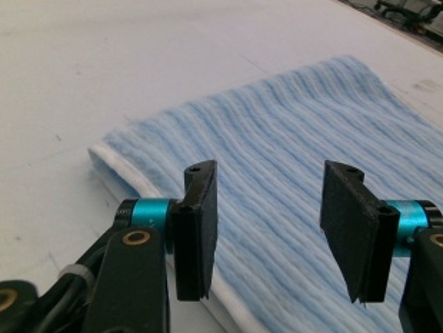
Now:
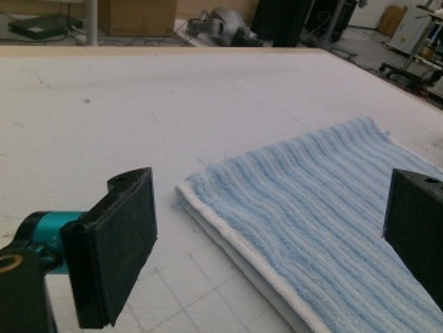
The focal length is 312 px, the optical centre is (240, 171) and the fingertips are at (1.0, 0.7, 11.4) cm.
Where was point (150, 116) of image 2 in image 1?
[73, 69]
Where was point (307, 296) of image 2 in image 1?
[232, 278]
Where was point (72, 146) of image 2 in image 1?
out of view
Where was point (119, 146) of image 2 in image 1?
[27, 107]
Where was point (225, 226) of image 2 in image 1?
[146, 186]
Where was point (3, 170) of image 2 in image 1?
out of view
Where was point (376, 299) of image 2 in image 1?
[318, 274]
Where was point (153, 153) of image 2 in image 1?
[70, 113]
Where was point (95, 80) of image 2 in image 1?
[6, 29]
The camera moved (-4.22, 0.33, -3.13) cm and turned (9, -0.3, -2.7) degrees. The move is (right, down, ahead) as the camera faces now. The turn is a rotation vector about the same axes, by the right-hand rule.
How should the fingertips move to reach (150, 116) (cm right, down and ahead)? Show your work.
Match in image 1: (73, 69)
Lens distortion: small
Without the rotation = (73, 69) rotated by (-9, 0.3, 2.7) degrees = (85, 114)
Disparity in x = 85 - 150 = -65 px
Pixels from centre = 85 - 240 = -155 px
Depth = (focal length * move right - pixels from centre * move ahead) / disparity = (312 * (-4.22) - (-155) * (-3.13)) / (-65) = (-1316.64 - 485.15) / (-65) = -1801.79 / (-65) = 27.7 cm
Right of the camera = (x - centre x) * depth / focal length = (150 - 240) * 27.7 / 312 = -8.0 cm
Down from the camera = (y - centre y) * depth / focal length = (116 - 171) * 27.7 / 312 = -4.9 cm
Offset = (right, down, depth) - fingertips = (-8.0, -4.9, 27.7) - (1.0, 0.7, 11.4) = (-9.0, -5.6, 16.3) cm
Between the fingers? no
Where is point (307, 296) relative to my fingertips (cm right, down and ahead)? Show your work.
Match in image 1: (232, 278)
Lens distortion: small
Without the rotation = (232, 278) rotated by (-9, 0.3, 2.7) degrees = (227, 336)
Disparity in x = 227 - 307 = -80 px
Pixels from centre = 227 - 240 = -13 px
Depth = (focal length * move right - pixels from centre * move ahead) / disparity = (312 * (-4.22) - (-13) * (-3.13)) / (-80) = (-1316.64 - 40.69) / (-80) = -1357.33 / (-80) = 17.0 cm
Right of the camera = (x - centre x) * depth / focal length = (307 - 240) * 17.0 / 312 = 3.7 cm
Down from the camera = (y - centre y) * depth / focal length = (296 - 171) * 17.0 / 312 = 6.8 cm
Offset = (right, down, depth) - fingertips = (3.7, 6.8, 17.0) - (1.0, 0.7, 11.4) = (2.7, 6.1, 5.6) cm
Between the fingers? no
